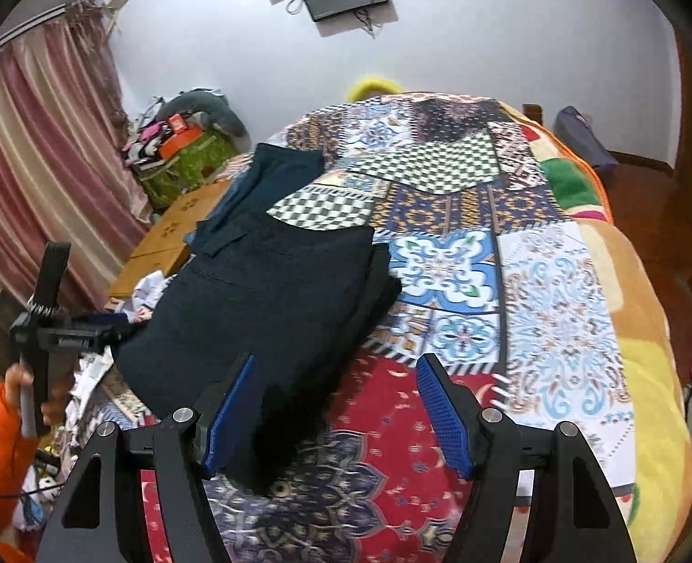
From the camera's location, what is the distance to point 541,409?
13.9 centimetres

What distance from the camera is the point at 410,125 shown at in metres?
0.63

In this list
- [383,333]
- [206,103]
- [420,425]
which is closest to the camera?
[420,425]

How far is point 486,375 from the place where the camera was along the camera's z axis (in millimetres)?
185

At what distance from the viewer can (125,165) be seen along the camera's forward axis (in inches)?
54.82

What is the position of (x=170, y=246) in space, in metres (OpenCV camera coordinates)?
(-0.502, -0.102, 0.701)

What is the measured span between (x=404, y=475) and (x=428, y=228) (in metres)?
0.32

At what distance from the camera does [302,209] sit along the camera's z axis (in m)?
0.43

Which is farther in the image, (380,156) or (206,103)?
(206,103)

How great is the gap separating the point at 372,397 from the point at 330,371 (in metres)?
0.04

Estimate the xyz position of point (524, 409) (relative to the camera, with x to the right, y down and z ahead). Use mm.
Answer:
(119, 84, 147)

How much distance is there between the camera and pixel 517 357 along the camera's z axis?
181 millimetres

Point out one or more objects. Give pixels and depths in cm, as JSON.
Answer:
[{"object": "bed", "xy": [328, 206], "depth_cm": 42.5}]

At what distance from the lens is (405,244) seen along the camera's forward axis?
0.35 m

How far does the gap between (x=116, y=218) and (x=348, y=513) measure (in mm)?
1932

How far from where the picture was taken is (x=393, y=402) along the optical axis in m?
0.18

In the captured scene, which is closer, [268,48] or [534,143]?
[534,143]

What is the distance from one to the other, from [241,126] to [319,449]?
1876mm
